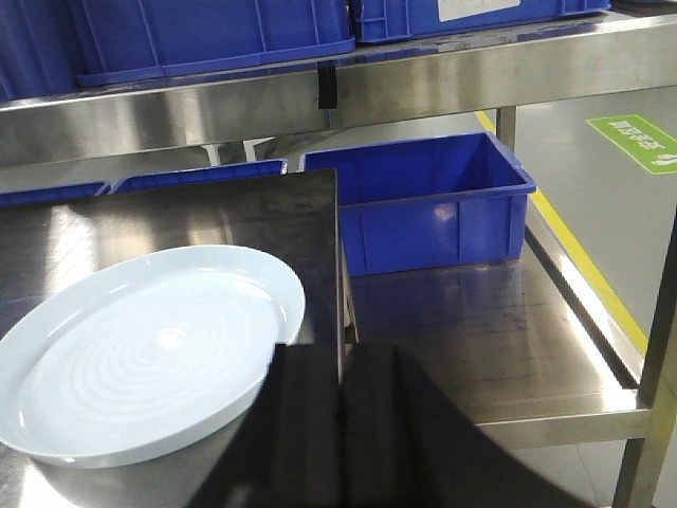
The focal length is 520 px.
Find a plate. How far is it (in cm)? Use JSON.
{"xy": [149, 354], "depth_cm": 32.4}
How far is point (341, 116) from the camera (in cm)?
51.8
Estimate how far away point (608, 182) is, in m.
1.94
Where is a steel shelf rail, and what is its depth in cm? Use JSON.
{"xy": [504, 69], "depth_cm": 49.3}
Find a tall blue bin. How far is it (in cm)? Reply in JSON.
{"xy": [134, 39], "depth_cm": 66.7}
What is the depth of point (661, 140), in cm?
202.2
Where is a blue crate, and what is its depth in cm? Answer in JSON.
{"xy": [434, 201], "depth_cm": 105.3}
